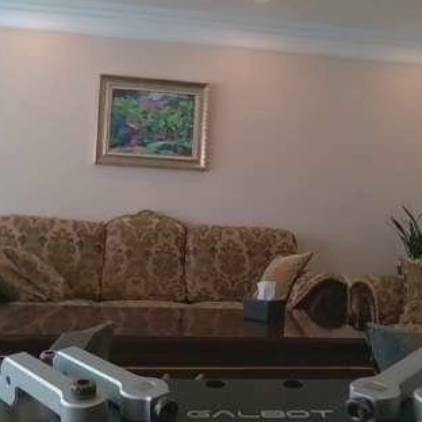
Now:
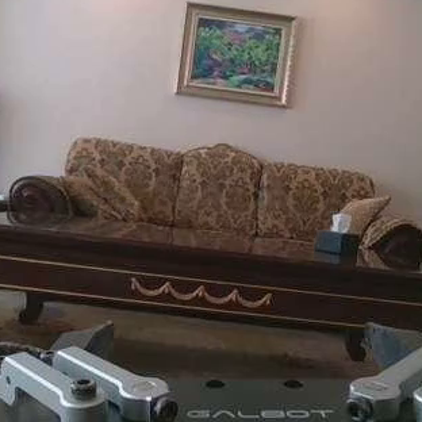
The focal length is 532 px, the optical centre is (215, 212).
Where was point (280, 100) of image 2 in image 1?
[199, 163]
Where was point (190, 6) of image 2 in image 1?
[103, 77]
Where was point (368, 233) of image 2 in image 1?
[295, 290]
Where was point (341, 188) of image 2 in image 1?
[265, 246]
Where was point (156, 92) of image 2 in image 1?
[74, 163]
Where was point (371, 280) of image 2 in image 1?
[298, 348]
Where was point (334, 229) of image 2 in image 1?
[260, 297]
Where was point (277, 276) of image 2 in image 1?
[208, 355]
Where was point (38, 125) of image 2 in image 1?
out of view
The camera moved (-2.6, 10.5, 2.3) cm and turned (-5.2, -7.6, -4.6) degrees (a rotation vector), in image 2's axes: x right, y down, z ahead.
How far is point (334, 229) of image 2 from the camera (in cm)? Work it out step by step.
Same point in image 1: (260, 297)
Lens distortion: small
Without the rotation = (260, 297) rotated by (5.2, 7.6, 4.6) degrees = (326, 255)
Disparity in y = 255 - 229 = 26 px
Pixels from centre = 255 - 212 = 43 px
Depth = (focal length * move down - pixels from centre * move ahead) / disparity = (532 * 10.5 - 43 * 2.3) / 26 = (5586 - 98.9) / 26 = 5487.1 / 26 = 211.0 cm
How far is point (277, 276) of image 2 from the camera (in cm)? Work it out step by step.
Same point in image 1: (208, 355)
Lens distortion: small
Without the rotation = (208, 355) rotated by (5.2, 7.6, 4.6) degrees = (269, 307)
Disparity in y = 307 - 276 = 31 px
Pixels from centre = 307 - 212 = 95 px
Depth = (focal length * move down - pixels from centre * move ahead) / disparity = (532 * 10.5 - 95 * 2.3) / 31 = (5586 - 218.5) / 31 = 5367.5 / 31 = 173.1 cm
